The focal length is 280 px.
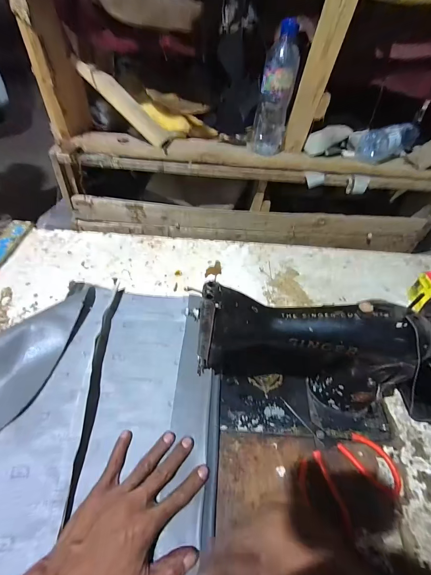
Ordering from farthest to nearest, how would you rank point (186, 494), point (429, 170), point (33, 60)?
point (429, 170)
point (33, 60)
point (186, 494)

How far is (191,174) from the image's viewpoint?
65.9cm

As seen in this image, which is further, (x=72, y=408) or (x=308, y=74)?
(x=308, y=74)

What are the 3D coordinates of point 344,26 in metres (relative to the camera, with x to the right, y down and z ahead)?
(0.223, -0.450, 0.483)

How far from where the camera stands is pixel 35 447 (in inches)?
13.68

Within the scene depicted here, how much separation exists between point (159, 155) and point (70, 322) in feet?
1.321

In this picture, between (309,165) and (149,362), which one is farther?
(309,165)

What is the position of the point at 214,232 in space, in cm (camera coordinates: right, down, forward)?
(-0.3, -15.3, 77.6)

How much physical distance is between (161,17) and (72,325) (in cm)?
59.3

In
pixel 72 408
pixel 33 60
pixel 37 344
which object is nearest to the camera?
pixel 72 408

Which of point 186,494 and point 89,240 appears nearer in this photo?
point 186,494

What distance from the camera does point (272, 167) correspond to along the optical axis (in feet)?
2.151

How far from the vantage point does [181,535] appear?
31.6 centimetres

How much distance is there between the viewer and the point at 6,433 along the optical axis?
1.187 feet

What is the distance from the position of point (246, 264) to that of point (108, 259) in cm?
30.7

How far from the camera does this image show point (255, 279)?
0.603 metres

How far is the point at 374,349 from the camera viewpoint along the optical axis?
33.4 centimetres

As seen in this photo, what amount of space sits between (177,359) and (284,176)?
19.28 inches

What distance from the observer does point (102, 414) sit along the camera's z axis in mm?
400

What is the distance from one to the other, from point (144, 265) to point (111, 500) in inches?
16.39

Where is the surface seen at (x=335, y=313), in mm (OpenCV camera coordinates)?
(143, 31, 333)

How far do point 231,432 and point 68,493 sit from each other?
0.210m

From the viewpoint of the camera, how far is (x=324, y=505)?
0.352m
